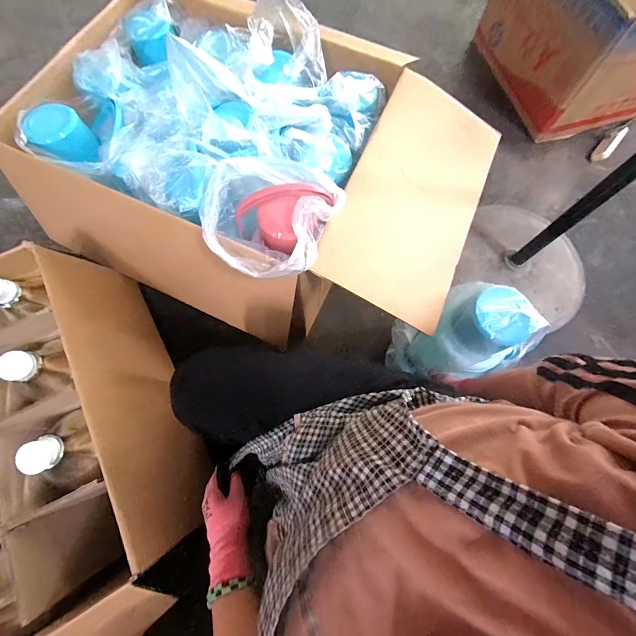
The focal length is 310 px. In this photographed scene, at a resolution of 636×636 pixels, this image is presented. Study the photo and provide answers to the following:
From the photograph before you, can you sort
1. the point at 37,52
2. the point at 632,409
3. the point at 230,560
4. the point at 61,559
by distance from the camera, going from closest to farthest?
the point at 632,409, the point at 230,560, the point at 61,559, the point at 37,52

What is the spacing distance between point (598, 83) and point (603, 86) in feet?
0.084

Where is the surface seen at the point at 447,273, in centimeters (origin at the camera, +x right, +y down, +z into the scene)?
(23.0, -7.9, 55.3)

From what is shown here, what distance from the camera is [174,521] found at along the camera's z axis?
1.644ft

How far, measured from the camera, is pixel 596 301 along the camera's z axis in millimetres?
914

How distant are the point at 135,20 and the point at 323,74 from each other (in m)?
0.406

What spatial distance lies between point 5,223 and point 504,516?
1488 mm

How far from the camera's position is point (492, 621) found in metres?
0.152

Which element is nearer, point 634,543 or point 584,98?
point 634,543

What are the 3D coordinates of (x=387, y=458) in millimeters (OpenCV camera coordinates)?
(53, 107, 235)

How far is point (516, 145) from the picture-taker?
100.6 cm

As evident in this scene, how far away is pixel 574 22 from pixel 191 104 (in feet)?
3.554

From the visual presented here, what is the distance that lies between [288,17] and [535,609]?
85.2 cm

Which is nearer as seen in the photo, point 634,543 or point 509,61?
point 634,543

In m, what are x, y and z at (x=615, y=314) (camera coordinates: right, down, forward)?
(0.858, -0.011, 0.898)

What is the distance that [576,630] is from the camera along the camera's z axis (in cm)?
13.0

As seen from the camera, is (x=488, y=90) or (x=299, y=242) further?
(x=488, y=90)

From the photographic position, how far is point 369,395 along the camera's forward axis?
1.229 ft

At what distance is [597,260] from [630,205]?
0.212 meters

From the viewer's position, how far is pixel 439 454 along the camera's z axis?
209 millimetres

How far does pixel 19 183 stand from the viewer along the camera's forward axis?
0.604 metres

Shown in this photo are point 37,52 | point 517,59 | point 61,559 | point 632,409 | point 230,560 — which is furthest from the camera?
point 37,52

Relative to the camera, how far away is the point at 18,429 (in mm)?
512
